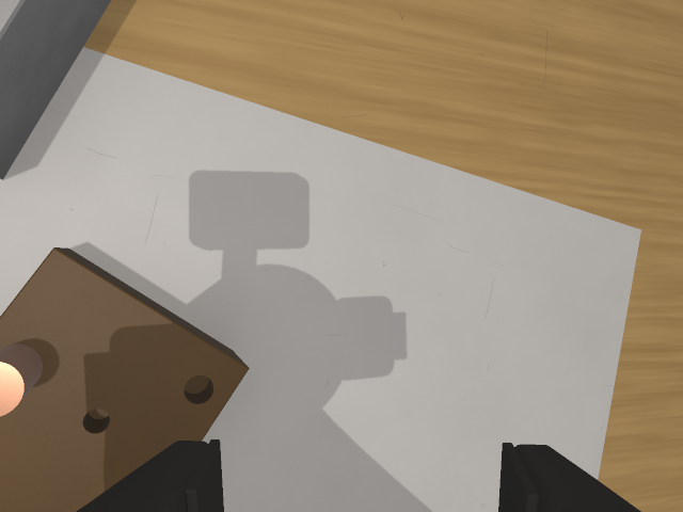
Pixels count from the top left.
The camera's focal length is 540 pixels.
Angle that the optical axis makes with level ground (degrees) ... 70
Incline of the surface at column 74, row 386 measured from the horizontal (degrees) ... 0
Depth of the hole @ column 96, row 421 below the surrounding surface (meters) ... 0.018
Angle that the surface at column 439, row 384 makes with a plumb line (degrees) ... 90
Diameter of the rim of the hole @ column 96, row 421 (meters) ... 0.009
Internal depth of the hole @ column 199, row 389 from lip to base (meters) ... 0.017
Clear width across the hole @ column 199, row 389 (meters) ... 0.011
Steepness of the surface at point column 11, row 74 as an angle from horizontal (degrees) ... 90
